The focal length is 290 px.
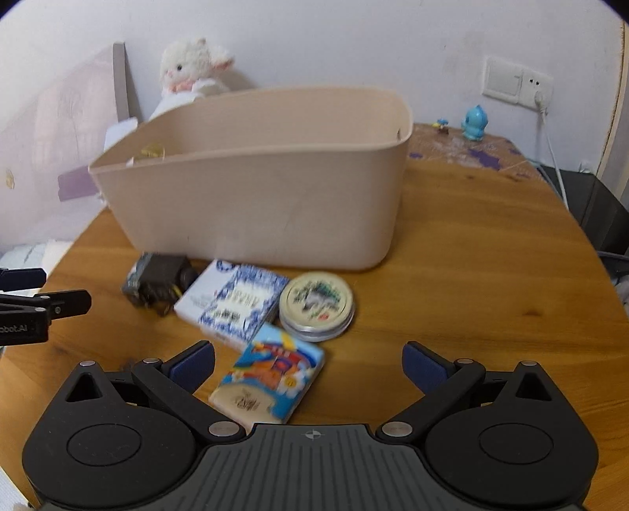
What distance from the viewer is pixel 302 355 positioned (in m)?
0.180

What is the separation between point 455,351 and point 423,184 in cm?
23.8

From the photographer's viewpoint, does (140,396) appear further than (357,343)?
No

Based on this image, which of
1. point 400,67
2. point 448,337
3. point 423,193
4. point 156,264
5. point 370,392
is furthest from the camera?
point 400,67

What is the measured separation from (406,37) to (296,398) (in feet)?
1.970

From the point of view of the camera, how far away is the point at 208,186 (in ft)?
0.617

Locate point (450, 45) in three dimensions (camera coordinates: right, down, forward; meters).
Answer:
(0.263, -0.442, 0.383)

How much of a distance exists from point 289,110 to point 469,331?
31.3cm

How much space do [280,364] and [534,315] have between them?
0.718ft

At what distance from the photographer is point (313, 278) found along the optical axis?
0.733ft

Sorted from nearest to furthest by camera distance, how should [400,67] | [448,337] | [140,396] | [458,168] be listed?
[140,396], [448,337], [458,168], [400,67]

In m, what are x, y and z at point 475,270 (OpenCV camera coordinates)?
(0.151, -0.006, 0.244)

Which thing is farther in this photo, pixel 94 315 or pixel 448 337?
pixel 94 315

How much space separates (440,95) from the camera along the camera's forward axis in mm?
468

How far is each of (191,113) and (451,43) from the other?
485mm

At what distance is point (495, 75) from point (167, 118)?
23.40 inches

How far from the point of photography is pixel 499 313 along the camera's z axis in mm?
210

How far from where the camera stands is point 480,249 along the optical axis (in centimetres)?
26.3

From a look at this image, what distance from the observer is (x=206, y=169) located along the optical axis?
0.576ft

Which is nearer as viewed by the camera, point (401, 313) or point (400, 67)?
point (401, 313)

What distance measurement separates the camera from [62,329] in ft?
0.751

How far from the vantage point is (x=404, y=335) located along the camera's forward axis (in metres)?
0.207

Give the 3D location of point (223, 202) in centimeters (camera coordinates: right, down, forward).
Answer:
(-6.4, -5.3, 19.8)
